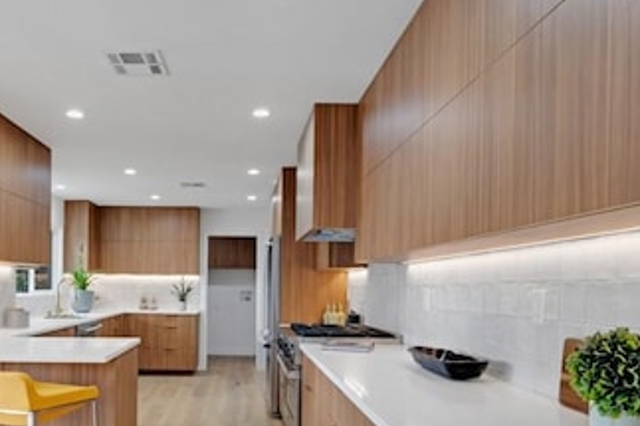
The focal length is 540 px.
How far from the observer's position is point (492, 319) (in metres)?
2.31

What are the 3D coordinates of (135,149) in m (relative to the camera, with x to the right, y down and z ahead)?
(-1.66, -0.56, 4.72)

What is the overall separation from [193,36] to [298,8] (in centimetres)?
54

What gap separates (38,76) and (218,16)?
50.5 inches

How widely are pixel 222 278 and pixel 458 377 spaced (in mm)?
7205

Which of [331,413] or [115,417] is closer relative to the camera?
[331,413]

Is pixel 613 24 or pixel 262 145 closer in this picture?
pixel 613 24

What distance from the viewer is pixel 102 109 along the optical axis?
3.62 metres

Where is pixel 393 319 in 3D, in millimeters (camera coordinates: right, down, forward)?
(461, 725, 3665)

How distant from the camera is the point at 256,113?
383 centimetres

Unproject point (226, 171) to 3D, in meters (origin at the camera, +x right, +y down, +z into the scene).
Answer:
(-1.01, -0.42, 5.69)

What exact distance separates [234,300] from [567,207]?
26.4 feet

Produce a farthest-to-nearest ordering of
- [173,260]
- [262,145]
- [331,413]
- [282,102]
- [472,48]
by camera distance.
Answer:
[173,260] > [262,145] > [282,102] > [331,413] > [472,48]

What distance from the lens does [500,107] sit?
5.47ft

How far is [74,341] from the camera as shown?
337 cm

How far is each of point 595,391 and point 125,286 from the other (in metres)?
7.76

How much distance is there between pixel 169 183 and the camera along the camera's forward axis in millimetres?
6268

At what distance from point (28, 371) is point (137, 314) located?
15.5 feet

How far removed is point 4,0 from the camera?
7.21 ft

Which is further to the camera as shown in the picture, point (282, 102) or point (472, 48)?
point (282, 102)

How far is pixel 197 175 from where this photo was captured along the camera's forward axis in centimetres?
587

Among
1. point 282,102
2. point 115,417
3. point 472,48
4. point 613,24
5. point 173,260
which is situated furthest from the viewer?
point 173,260

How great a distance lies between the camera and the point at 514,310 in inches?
84.5
